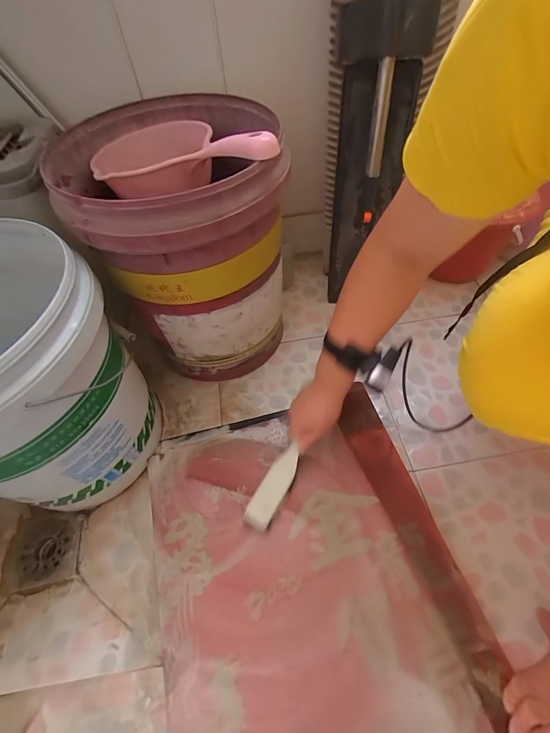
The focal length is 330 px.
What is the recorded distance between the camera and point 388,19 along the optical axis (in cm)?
41.9

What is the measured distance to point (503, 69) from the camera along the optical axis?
0.16 meters

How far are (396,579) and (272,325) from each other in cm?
43.2

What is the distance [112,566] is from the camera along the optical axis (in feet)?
1.59

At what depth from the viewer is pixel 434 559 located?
43.0 cm

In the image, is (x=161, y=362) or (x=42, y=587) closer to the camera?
(x=42, y=587)

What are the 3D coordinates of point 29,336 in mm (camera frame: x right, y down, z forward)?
(-217, -27, 289)

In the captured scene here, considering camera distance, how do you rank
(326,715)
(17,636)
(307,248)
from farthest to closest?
(307,248) → (17,636) → (326,715)

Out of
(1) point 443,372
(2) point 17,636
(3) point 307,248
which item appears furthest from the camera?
(3) point 307,248

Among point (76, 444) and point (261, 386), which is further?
point (261, 386)

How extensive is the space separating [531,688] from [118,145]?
85.4 centimetres

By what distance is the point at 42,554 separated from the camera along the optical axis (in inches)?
19.95

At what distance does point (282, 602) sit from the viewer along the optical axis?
43.4cm

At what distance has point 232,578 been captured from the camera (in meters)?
0.45

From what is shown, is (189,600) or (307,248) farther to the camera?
(307,248)

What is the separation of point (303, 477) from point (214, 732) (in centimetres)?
30.2

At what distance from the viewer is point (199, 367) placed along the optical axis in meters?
0.61

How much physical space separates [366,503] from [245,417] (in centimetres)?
24.6

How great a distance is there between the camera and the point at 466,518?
0.48m

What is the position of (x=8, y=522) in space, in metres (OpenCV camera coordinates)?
(-0.434, 0.254, 0.533)

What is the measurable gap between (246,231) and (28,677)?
0.62 m

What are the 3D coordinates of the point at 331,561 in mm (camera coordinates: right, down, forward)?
(79, 274, 458)

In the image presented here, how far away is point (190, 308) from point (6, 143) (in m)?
0.40
